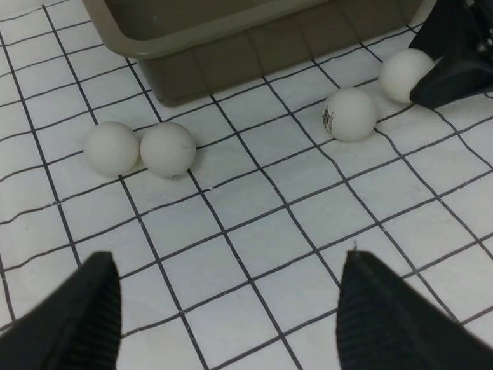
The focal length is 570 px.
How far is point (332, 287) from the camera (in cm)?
36.4
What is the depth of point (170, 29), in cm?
53.1
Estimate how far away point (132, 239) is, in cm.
39.5
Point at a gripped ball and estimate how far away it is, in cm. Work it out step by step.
Pixel: (402, 74)
Endpoints: (387, 97), (418, 49)
Span in the image = √((418 − 387)² + (97 − 49)²) = 57 px
Actual span ≈ 4.2 cm
Depth = focal length × actual span ÷ span in the image = 570 × 4.2 ÷ 57 = 42.0 cm
